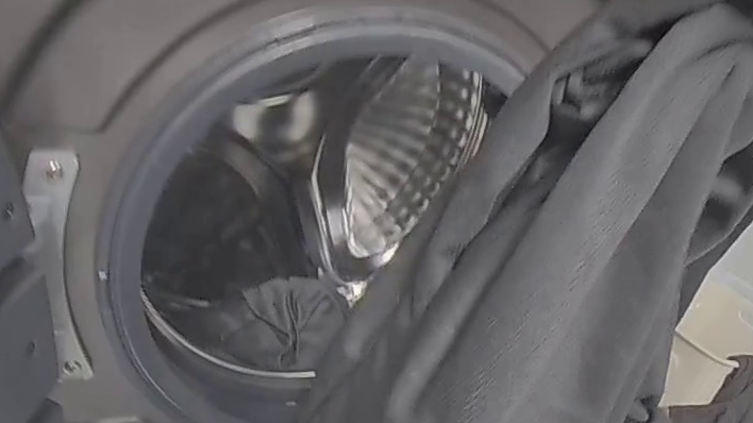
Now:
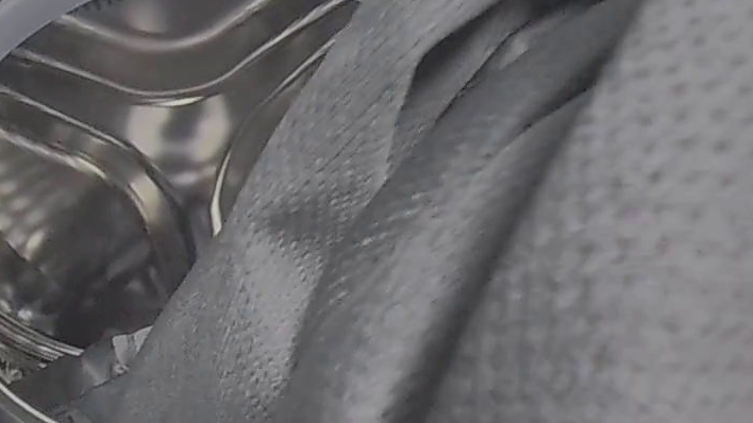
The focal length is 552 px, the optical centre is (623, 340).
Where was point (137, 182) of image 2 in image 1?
[245, 162]
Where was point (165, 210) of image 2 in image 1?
[272, 183]
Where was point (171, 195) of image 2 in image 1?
[276, 170]
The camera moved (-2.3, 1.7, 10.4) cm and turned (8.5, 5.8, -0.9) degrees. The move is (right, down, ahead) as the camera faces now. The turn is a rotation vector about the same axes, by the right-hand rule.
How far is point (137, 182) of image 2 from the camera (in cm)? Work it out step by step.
Match in image 1: (245, 162)
Lens distortion: too large to triangulate
Depth ≈ 35.4 cm
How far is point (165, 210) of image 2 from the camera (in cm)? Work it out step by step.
Match in image 1: (272, 183)
Lens distortion: too large to triangulate
Depth ≈ 38.4 cm
